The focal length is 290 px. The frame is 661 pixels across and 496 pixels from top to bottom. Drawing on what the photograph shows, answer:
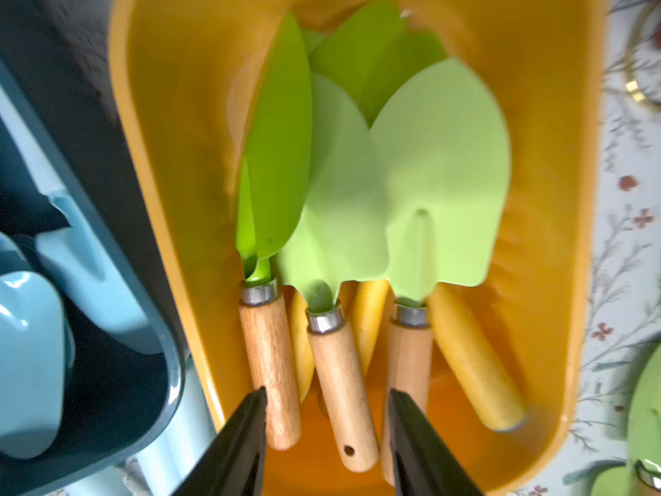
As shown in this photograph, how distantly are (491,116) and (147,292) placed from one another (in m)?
0.156

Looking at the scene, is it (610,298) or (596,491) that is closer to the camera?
(610,298)

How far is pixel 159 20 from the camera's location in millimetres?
94

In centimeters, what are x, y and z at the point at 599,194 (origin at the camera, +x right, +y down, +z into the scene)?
(16.5, -3.0, 17.6)

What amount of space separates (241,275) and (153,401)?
2.80 inches

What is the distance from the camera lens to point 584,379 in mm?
212

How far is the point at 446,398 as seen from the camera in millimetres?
176

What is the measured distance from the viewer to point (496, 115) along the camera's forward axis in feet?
0.406

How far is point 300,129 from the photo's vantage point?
0.398 ft

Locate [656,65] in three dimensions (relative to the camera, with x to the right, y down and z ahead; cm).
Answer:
(18.1, -9.4, 15.8)

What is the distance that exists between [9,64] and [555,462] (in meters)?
0.379

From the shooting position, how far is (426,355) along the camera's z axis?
0.472 ft

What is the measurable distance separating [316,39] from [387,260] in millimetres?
102

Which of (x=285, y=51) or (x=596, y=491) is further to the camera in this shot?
(x=596, y=491)

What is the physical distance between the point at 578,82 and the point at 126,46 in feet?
0.509

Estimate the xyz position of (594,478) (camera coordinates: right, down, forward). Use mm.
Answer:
(217, 176, 238)

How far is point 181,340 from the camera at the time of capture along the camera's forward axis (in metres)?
0.122

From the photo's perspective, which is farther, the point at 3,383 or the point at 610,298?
the point at 610,298

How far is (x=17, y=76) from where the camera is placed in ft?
0.294

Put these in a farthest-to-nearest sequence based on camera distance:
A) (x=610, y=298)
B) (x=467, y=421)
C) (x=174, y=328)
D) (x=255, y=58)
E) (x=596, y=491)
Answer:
1. (x=596, y=491)
2. (x=610, y=298)
3. (x=467, y=421)
4. (x=255, y=58)
5. (x=174, y=328)

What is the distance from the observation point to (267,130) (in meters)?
0.126

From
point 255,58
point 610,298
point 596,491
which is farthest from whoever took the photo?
point 596,491

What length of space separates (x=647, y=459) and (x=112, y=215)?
39.2 cm
